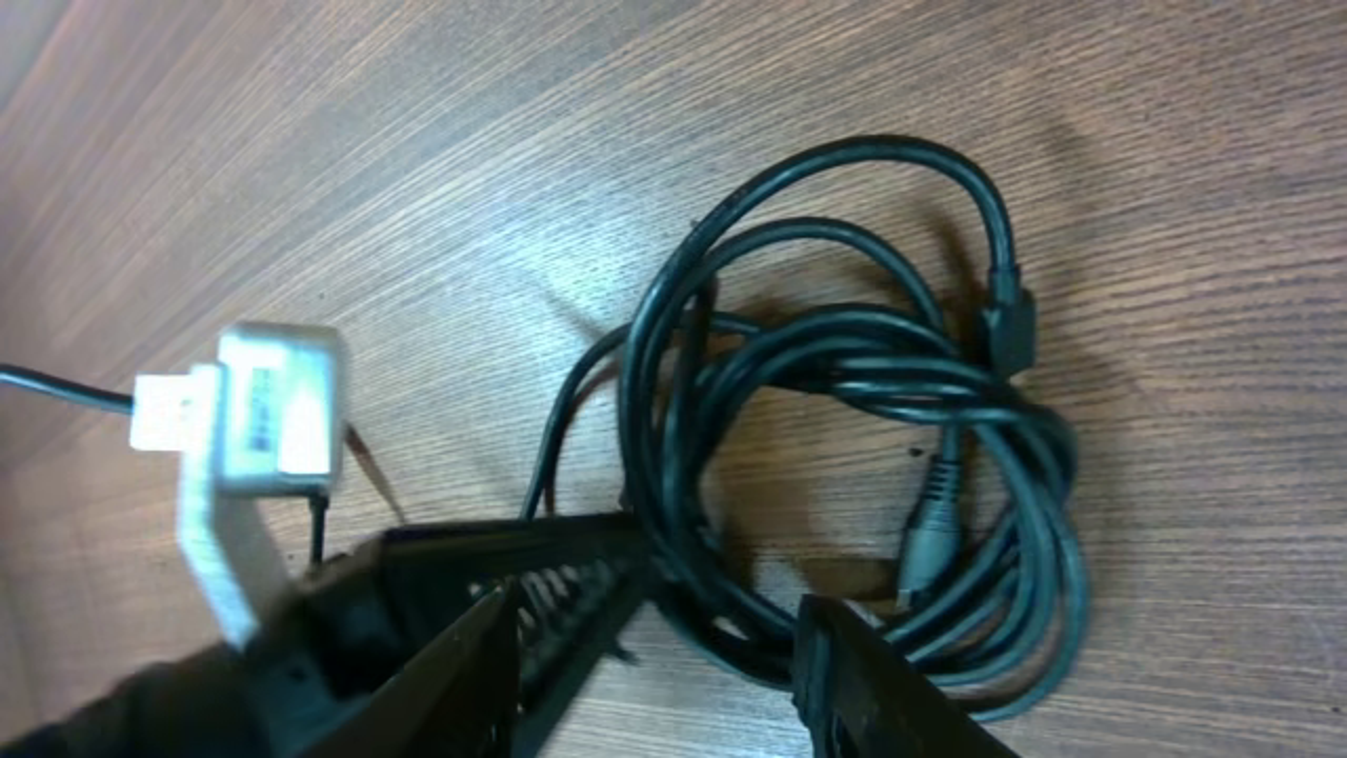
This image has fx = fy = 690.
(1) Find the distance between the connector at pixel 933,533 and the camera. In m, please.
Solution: 0.183 m
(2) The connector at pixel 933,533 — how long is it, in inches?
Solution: 1.5 in
